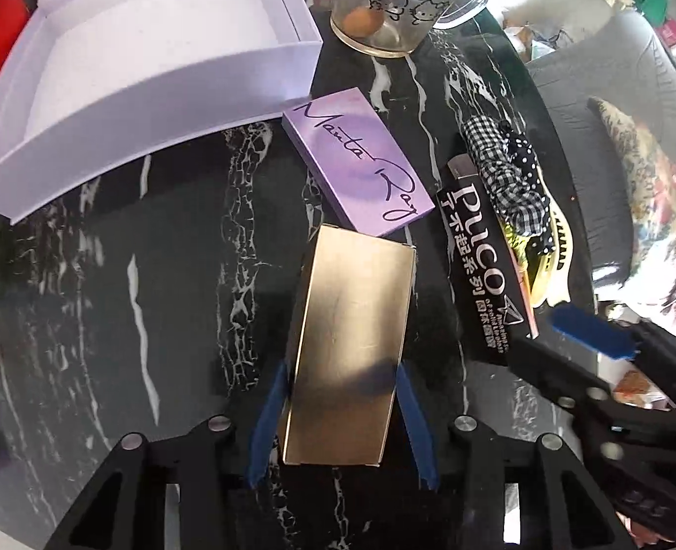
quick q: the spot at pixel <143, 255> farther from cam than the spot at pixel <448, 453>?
Yes.

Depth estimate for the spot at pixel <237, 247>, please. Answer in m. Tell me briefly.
Maybe 0.15 metres.

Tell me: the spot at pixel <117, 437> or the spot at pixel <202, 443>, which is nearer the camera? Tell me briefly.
It looks like the spot at pixel <202, 443> is nearer.

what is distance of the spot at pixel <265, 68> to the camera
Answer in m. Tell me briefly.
0.12 metres.

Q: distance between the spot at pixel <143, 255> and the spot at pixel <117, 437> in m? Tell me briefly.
Around 0.11 metres, point to point.

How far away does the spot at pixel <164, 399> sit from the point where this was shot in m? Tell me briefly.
Around 0.13 metres.

